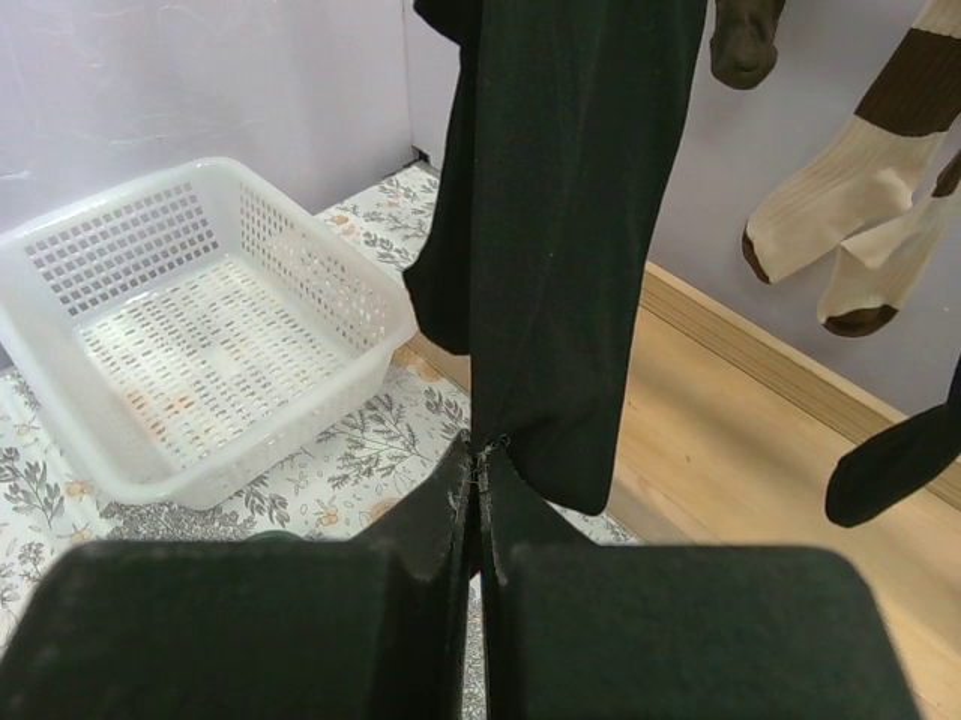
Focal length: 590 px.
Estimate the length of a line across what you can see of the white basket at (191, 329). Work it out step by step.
Physical span: about 27.1 cm
Edge pixels: (44, 415), (321, 225)
Apparent span = sqrt((321 - 44)^2 + (415 - 225)^2) = 336 px
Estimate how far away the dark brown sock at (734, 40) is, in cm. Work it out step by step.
Physical span: about 2.9 cm
Edge pixels: (712, 38), (775, 46)
Apparent span = sqrt((775 - 712)^2 + (46 - 38)^2) = 64 px
Depth = focal length * physical span / apparent span = 590 * 2.9 / 64 = 26.7 cm
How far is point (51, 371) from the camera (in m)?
0.451
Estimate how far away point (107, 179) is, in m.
0.582
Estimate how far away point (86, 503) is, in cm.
48.0
